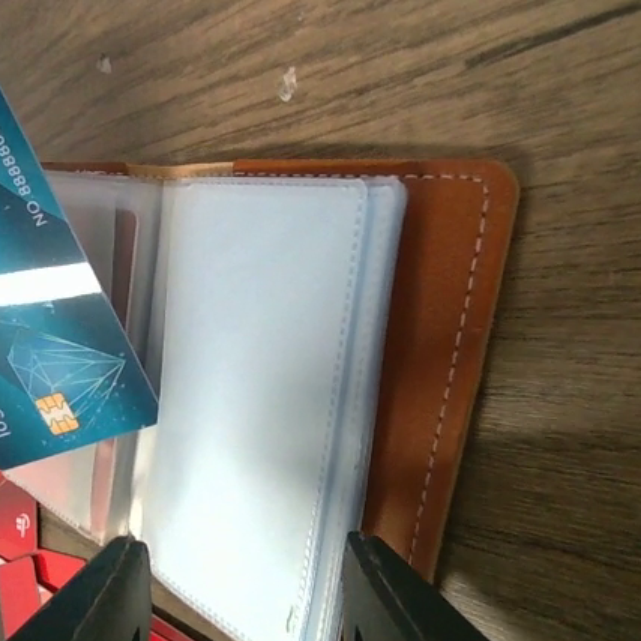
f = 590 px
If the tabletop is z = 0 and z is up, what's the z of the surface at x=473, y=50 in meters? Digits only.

0.000

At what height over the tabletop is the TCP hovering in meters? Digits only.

0.027

